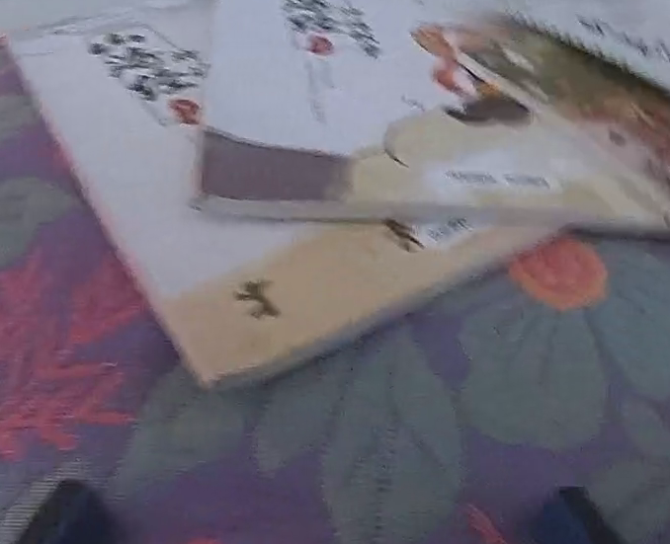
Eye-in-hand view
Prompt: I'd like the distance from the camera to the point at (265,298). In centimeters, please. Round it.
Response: 13 cm from the camera.

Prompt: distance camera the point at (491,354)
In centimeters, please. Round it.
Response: Its depth is about 14 cm.

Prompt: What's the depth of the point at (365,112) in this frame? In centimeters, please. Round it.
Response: The camera is 19 cm from the point at (365,112).

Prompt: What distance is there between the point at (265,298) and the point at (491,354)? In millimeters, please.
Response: They're about 54 mm apart.

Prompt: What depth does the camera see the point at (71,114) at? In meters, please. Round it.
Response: 0.19 m.

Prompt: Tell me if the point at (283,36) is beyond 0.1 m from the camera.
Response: yes

